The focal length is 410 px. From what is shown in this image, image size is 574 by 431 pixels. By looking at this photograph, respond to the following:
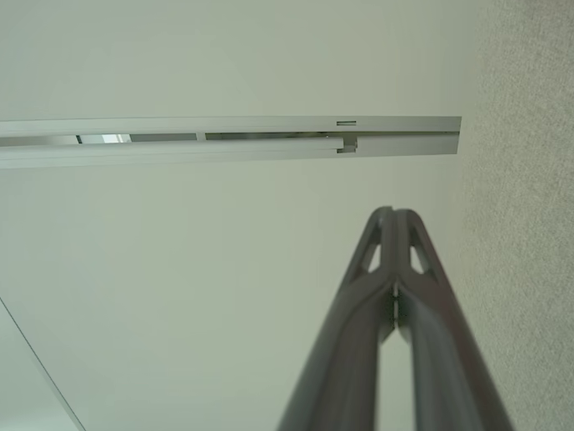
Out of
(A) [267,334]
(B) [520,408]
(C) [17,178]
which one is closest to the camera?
(B) [520,408]

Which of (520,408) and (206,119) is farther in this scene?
(206,119)

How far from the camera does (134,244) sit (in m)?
0.834

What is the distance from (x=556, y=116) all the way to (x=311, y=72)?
0.504 metres

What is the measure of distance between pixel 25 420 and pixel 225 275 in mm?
651

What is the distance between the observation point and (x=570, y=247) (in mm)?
188

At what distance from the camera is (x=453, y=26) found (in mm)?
599

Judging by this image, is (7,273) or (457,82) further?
(7,273)

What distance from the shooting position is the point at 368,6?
1.950ft

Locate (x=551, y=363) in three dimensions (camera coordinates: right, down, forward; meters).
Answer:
(0.150, 0.086, 0.213)

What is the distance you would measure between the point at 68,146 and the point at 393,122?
1.745 ft

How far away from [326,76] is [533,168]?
1.593 ft

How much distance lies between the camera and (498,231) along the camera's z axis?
0.916 ft

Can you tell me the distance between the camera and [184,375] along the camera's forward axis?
1.022 metres

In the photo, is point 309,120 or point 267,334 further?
point 267,334

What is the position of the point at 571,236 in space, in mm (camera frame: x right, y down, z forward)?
(144, 12, 186)

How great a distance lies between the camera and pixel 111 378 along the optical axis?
40.81 inches

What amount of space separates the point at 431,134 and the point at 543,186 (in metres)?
0.516

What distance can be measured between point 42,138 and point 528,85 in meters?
0.739

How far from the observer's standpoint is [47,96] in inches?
27.51

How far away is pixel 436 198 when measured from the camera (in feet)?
2.486

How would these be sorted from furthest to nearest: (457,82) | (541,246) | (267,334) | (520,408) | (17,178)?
(267,334) → (17,178) → (457,82) → (520,408) → (541,246)

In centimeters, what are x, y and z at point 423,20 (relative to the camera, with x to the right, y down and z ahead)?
(21.1, -30.6, 59.8)
